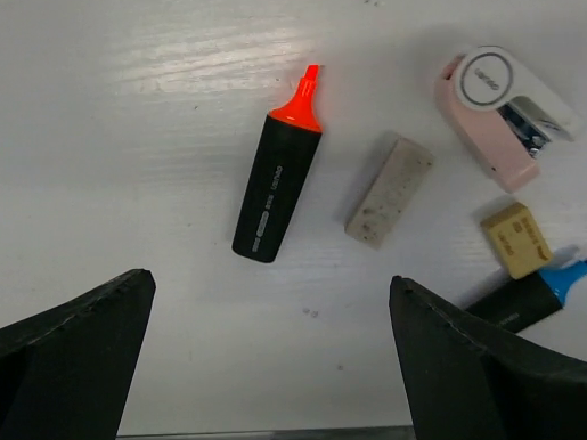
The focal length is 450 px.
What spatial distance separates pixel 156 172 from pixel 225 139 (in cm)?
4.1

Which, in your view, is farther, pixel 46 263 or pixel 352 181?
pixel 46 263

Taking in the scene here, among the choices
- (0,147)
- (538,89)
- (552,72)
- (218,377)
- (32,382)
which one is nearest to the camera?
(32,382)

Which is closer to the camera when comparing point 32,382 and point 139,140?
point 32,382

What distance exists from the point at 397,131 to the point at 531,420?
0.174 meters

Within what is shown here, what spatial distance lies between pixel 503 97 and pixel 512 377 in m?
0.152

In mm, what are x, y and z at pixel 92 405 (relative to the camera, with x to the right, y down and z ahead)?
(-48, 45, 105)

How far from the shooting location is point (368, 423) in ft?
0.903

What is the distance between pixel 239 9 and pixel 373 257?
13.9 cm

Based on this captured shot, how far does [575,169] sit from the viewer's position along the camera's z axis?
0.728ft

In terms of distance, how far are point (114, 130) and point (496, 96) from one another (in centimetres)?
18.0

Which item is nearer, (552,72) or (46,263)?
(552,72)

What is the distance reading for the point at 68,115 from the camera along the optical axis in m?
0.226

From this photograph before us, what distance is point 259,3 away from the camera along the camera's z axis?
0.677 feet

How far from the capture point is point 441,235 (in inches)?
9.27

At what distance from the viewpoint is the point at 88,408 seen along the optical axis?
4.06 inches

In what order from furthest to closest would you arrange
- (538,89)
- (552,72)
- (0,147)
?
(0,147), (552,72), (538,89)

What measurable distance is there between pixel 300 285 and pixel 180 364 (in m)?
0.091

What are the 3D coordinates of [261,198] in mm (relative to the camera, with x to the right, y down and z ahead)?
(-16, -10, 221)

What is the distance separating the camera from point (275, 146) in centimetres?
21.1

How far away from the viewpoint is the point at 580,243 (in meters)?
0.233

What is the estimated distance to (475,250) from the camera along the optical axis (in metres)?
0.237

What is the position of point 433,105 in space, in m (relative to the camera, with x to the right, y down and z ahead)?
(0.067, -0.055, 0.217)
